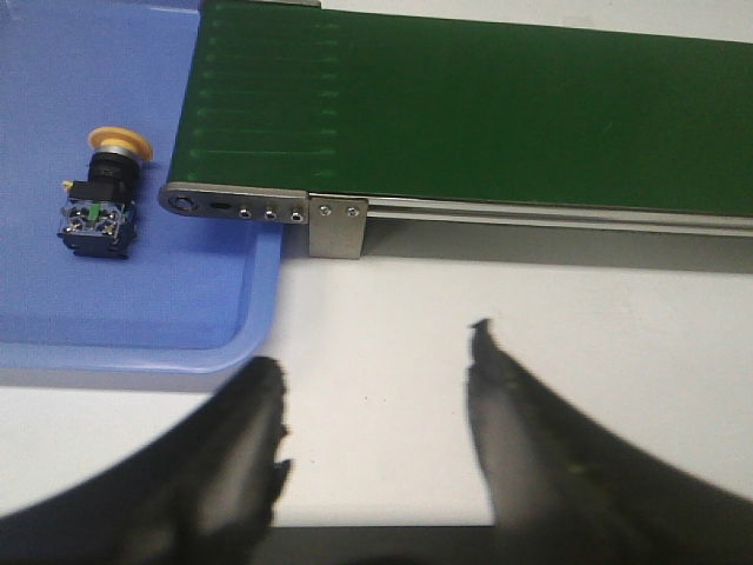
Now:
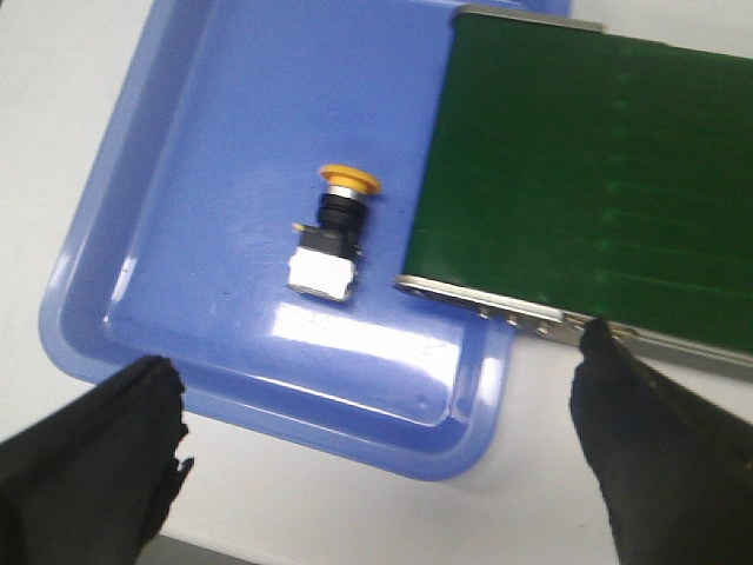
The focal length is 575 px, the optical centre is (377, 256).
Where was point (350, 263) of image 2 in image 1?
[121, 205]
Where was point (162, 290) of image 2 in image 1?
out of view
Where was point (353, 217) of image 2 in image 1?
[124, 171]
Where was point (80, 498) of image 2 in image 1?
on the gripper
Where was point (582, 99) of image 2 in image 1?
[305, 53]
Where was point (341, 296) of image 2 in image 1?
[114, 233]
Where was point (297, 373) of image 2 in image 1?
[75, 324]
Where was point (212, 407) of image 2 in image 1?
out of view
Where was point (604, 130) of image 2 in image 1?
[323, 71]
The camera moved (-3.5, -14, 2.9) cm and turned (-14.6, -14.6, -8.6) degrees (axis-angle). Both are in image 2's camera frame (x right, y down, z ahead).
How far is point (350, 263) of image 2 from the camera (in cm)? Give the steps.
Same point in image 1: (121, 205)
Lens distortion: small
With the camera's turn undone = (121, 205) rotated by (14.6, 14.6, 8.6) degrees = (293, 33)
Parallax in y = 33 - 263 = -230 px
Pixels from centre = 33 - 256 = -223 px
Depth = (focal length * move down - pixels from centre * move ahead) / parallax = (575 * (-14) - (-223) * 2.9) / (-230) = (-8050 - (-646.7)) / (-230) = -7403.3 / (-230) = 32.2 cm
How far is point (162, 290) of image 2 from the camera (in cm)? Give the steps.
Same point in image 1: out of view, so can't triangulate
Depth by eye ≈ 35.6 cm
